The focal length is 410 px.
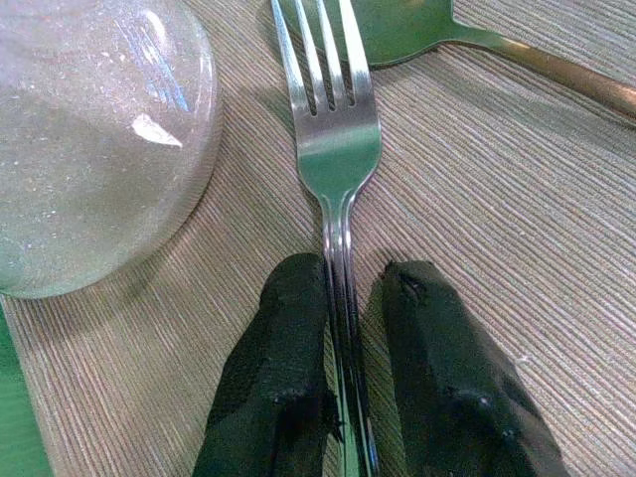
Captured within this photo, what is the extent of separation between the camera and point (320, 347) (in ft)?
0.225

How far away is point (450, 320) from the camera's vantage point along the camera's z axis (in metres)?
0.075

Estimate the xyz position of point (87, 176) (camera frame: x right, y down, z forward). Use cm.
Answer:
(-5.6, -1.5, 9.6)

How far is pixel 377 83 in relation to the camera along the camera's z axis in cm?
11.9

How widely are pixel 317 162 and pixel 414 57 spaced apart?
0.139 ft

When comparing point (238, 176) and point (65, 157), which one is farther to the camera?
point (238, 176)

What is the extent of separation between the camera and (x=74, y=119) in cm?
9.2

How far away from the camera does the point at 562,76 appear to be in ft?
0.340

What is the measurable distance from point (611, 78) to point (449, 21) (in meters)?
0.044

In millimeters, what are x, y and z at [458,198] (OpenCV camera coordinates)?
(36, -10, 107)

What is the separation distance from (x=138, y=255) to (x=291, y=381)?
7.2 cm

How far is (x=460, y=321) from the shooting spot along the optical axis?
2.94 inches

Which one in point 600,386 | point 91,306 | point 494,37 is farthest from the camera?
point 91,306

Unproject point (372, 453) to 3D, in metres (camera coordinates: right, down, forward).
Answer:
(0.011, 0.048, 0.090)

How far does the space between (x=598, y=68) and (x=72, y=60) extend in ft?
0.420

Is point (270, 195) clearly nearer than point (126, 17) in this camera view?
No

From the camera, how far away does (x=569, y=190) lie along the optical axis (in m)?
0.099

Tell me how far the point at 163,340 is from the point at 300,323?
68mm

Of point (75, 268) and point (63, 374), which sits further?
point (63, 374)

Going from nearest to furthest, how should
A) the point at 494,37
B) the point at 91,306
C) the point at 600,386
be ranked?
1. the point at 600,386
2. the point at 494,37
3. the point at 91,306

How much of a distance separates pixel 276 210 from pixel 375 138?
3.5cm

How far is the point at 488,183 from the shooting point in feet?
0.346

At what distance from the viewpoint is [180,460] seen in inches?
4.31
